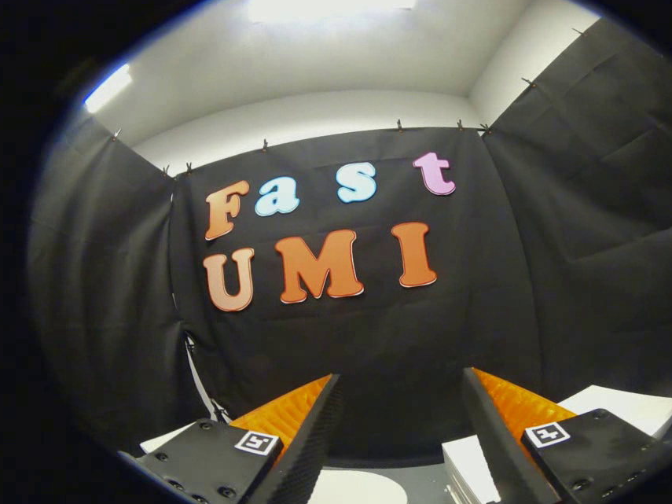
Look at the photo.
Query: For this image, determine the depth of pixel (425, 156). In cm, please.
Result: 127.9 centimeters
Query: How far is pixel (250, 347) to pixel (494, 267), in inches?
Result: 53.6 inches
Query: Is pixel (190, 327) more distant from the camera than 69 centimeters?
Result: yes
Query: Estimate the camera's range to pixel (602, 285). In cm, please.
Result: 56.5 centimeters
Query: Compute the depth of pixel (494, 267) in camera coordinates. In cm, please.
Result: 105.8 centimeters
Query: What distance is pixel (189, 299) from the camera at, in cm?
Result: 133.8 centimeters
